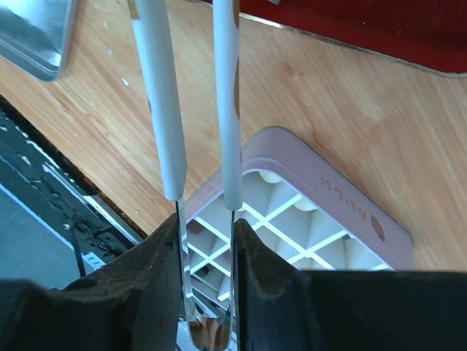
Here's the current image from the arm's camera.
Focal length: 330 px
If the robot's other arm moved the glossy red tray located at column 452, row 36 into line with this gripper, toward which side of the image would it move it?
Left
Express, in the camera's frame, the shift needed to bring the metal tray located at column 22, row 28 to the location of the glossy red tray located at column 452, row 36: left/right, up/down, forward/back. (Unit: cm)
Right by 30.6 cm; down by 4.4 cm; back by 8.5 cm
